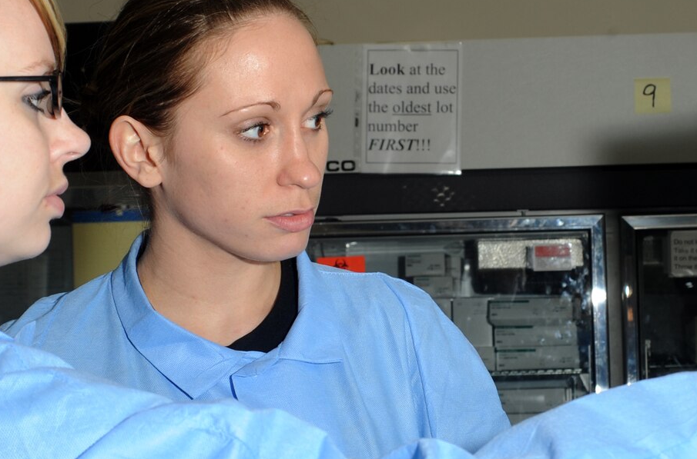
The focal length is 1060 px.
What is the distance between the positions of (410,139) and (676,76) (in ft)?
2.71

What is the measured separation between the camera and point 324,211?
10.6 feet

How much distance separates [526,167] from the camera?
10.6 feet

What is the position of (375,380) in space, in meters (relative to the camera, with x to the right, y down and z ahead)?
(0.04, 0.21, 1.49)

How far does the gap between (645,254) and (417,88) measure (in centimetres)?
89

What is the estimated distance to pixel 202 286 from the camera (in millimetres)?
1520

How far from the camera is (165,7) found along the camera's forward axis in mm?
1532

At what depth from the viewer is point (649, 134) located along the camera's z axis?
3.16m

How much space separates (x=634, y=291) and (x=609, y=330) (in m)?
0.14

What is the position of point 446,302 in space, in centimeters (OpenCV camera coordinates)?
(31, 23, 329)

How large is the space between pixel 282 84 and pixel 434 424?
518 millimetres

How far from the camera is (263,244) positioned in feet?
4.72

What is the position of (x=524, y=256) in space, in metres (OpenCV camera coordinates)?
(0.53, 0.08, 3.16)

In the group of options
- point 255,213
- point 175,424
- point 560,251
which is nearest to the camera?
point 175,424

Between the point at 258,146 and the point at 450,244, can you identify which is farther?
the point at 450,244

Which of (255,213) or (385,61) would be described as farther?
(385,61)

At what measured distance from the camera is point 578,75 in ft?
10.4

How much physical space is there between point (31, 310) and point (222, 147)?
42 centimetres

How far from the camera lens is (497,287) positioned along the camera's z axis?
3346 millimetres

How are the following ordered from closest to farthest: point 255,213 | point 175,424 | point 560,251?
1. point 175,424
2. point 255,213
3. point 560,251

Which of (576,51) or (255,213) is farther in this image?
(576,51)

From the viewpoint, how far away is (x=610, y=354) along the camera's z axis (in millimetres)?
3007

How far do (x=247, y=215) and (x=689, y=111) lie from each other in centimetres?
209
